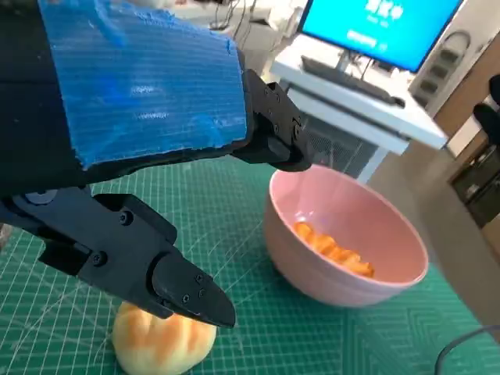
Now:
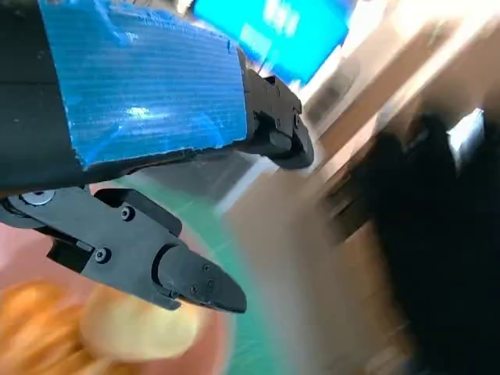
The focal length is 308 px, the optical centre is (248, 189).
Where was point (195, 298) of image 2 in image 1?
on the gripper
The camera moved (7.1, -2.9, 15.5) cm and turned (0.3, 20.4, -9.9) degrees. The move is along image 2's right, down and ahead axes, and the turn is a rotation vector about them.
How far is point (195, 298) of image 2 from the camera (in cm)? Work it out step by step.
In image 1: it moves with the camera, so can't triangulate
Estimated depth ≈ 9.8 cm
